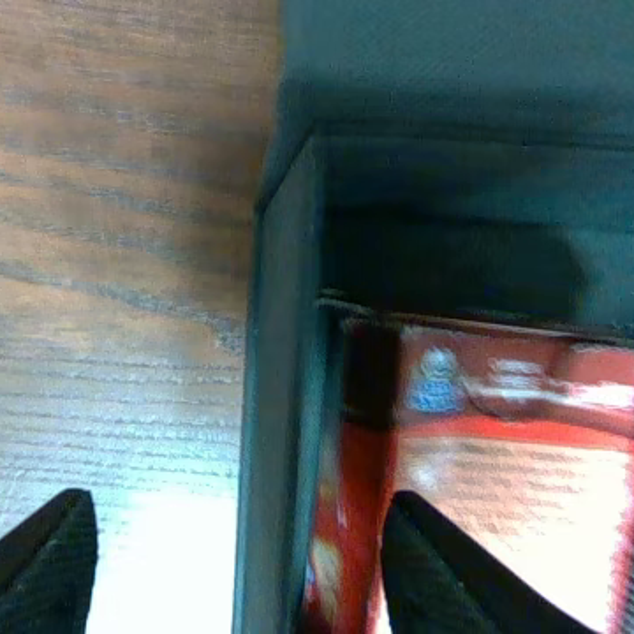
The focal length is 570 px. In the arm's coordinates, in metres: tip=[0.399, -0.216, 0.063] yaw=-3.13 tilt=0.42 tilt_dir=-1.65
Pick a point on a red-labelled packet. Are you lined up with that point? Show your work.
Red-labelled packet: pixel (530, 404)
Spot straight below the gripper: (221, 428)
Gap right in the picture ≈ 0.062 m
Gap up in the picture ≈ 0.015 m
Picture right, in the arm's axes = (cos(yaw), sin(yaw)) = (cos(-3.13), sin(-3.13)) = (-1.000, -0.012)
Picture up, in the arm's axes = (-sin(yaw), cos(yaw)) = (0.012, -1.000)
Move = gap right × picture right + gap up × picture up = 0.062 × (-1.000, -0.012) + 0.015 × (0.012, -1.000) = (-0.062, -0.016) m
Goal = tip + move = (0.399, -0.216) + (-0.062, -0.016) = (0.337, -0.232) m
Distance to move = √((-0.062)² + (-0.016)²) = 0.064 m
Lined up (within 0.02 m)? 0.064 ≥ 0.02, so no
